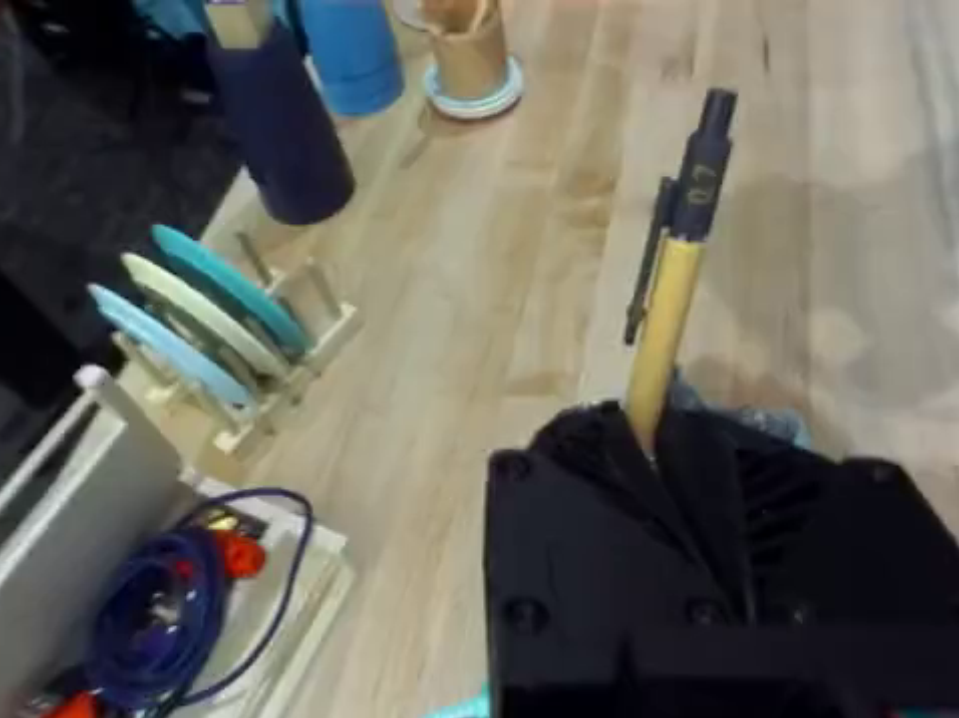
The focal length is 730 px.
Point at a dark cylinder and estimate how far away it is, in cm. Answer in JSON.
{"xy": [277, 119], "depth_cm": 50.6}
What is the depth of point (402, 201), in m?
0.573
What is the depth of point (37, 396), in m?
1.481
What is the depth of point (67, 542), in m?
0.330
